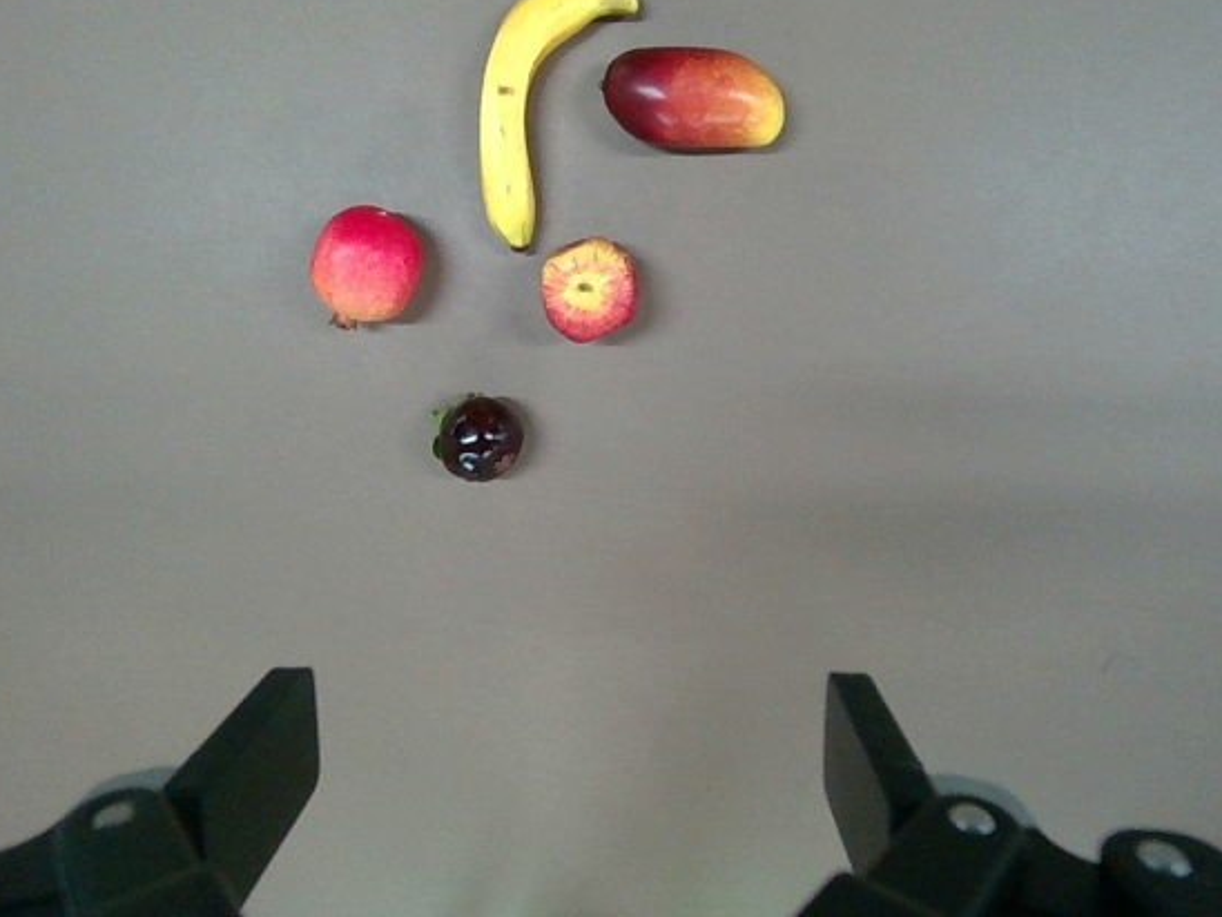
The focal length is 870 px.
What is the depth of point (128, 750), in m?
0.700
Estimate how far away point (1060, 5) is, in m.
0.588
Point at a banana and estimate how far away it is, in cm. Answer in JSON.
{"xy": [556, 12], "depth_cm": 57.5}
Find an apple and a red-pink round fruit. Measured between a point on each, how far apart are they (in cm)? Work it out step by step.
Apple: at (589, 275), depth: about 56.7 cm
Red-pink round fruit: at (366, 259), depth: about 57.0 cm
Offset in the image plane: about 14.8 cm
Depth offset = 57.0 - 56.7 = 0.3 cm
Distance = sqrt(offset in the image plane^2 + depth offset^2) = sqrt(14.8^2 + 0.3^2) = 14.8 cm
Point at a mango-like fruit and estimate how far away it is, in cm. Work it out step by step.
Location: (679, 97)
Edge pixels: (605, 99), (783, 99)
Size in pixels = 783 - 605 = 178 px
Physical size: about 11.7 cm
Depth = focal length * physical size / size in pixels = 870 * 11.7 / 178 = 57.2 cm
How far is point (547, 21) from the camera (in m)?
0.575
